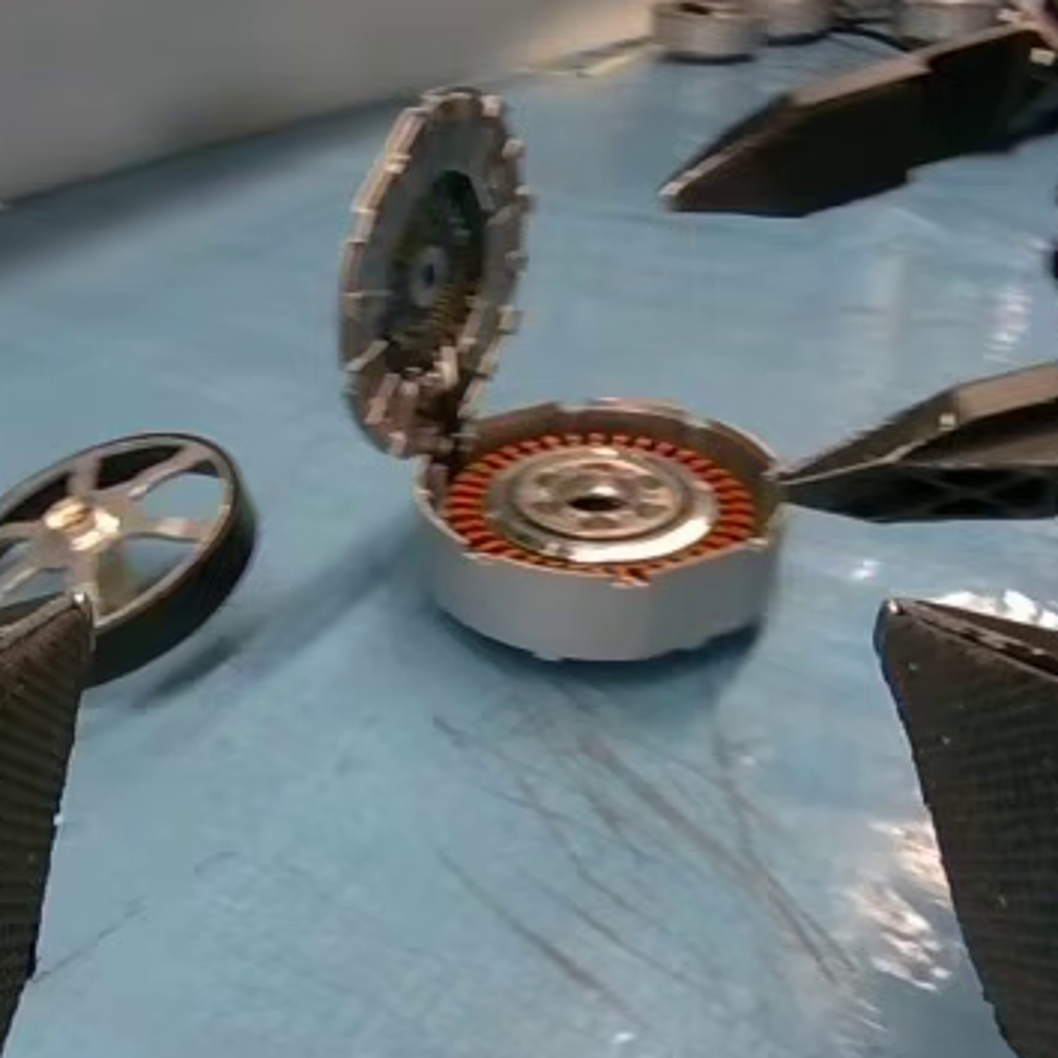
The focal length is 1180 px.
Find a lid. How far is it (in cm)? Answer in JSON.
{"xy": [428, 267], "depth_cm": 29.8}
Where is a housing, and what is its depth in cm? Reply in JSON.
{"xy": [590, 539], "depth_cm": 29.1}
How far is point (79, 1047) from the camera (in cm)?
20.1
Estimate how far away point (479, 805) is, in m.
0.248
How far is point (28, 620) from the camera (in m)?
0.095
